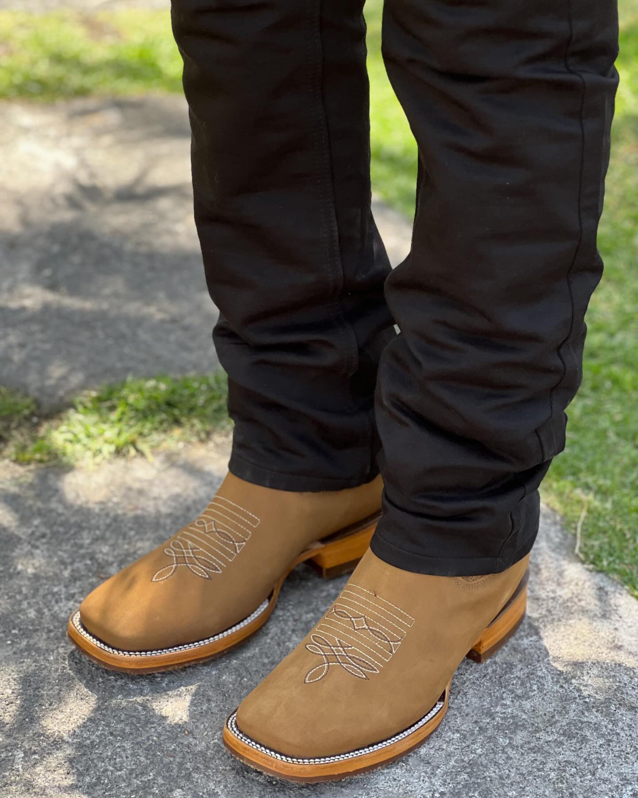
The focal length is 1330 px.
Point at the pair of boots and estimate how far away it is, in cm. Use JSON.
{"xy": [343, 653], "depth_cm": 99.2}
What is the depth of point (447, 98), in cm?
88.1
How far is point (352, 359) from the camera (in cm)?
108.2
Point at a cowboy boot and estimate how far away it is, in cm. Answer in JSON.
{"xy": [221, 574], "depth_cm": 107.9}
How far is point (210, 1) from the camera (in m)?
0.961
